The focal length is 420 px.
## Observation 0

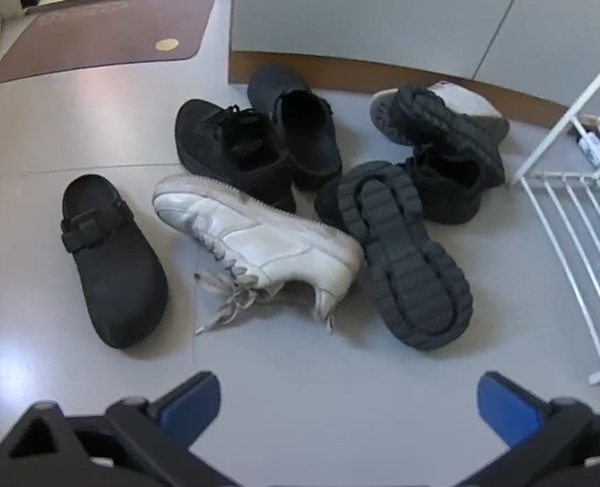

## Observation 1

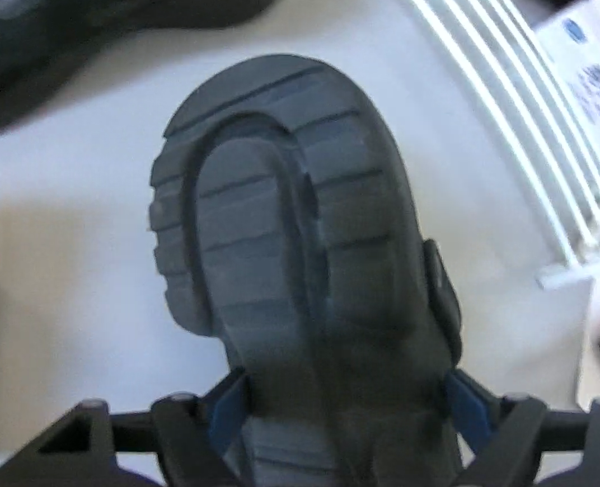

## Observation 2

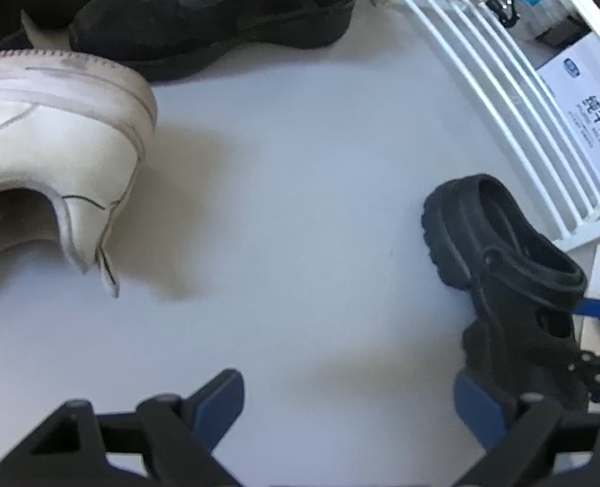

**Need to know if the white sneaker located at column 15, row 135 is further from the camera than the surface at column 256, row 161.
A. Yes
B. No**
B

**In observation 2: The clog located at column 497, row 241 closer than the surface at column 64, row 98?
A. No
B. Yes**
A

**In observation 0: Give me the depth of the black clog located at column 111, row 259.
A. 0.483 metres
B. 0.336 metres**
A

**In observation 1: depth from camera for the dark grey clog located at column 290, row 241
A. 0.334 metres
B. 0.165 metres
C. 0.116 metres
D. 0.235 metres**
C

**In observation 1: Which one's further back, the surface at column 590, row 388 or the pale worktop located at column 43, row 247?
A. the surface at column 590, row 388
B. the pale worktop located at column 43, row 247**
A

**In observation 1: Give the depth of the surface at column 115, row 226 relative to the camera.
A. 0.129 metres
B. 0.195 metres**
B

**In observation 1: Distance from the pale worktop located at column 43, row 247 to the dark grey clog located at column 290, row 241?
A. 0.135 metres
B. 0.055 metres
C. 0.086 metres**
A

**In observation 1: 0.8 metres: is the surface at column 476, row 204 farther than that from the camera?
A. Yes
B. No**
B

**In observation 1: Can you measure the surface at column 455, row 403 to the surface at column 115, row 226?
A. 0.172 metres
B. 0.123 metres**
A

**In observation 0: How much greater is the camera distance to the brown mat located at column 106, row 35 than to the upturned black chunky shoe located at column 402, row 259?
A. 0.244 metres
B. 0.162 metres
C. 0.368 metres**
C

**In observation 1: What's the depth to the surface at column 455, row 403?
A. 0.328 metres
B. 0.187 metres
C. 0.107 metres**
C

